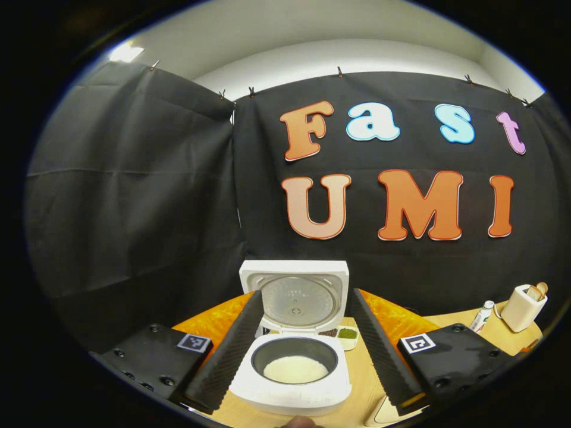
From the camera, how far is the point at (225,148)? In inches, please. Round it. 40 in.
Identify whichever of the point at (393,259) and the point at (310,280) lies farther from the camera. The point at (393,259).
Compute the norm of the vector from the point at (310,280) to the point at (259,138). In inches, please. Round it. 38 in.
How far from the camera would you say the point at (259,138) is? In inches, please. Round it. 40 in.
